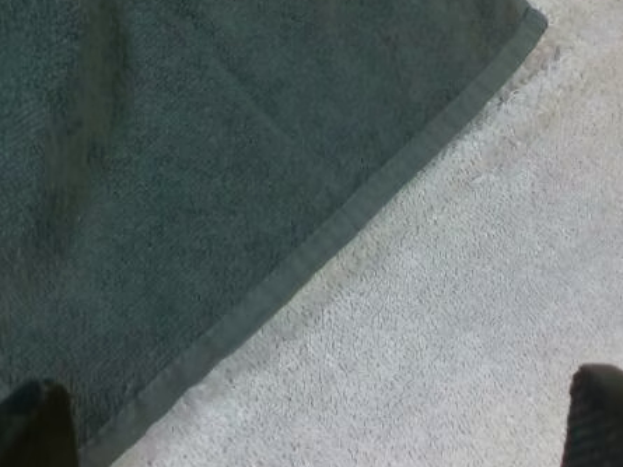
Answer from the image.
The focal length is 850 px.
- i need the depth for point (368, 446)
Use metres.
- about 0.320 m
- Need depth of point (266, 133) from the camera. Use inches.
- about 12.8 in
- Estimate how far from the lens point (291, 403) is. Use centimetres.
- about 31.0 cm
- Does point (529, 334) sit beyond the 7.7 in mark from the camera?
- yep
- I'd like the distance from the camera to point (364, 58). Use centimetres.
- about 35.3 cm
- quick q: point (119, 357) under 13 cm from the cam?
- nope
